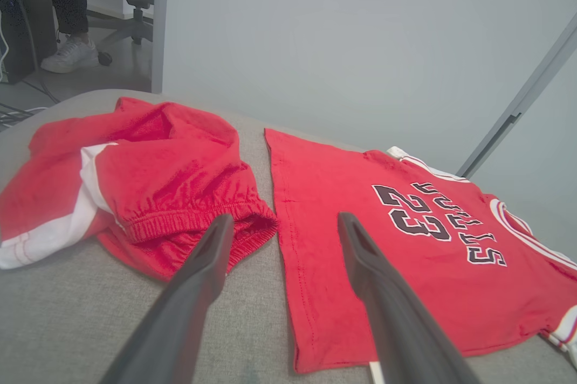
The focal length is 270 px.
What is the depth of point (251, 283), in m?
0.197
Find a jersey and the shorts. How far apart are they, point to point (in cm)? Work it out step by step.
Jersey: pixel (409, 239), depth: about 28.6 cm
Shorts: pixel (160, 179), depth: about 19.3 cm
Difference across the image: about 23.1 cm
Depth difference = 28.6 - 19.3 = 9.3 cm
Straight-line distance = sqrt(difference across the image^2 + depth difference^2) = sqrt(23.1^2 + 9.3^2) = 24.9 cm
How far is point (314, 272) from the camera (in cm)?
21.7
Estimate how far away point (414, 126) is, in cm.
77.9
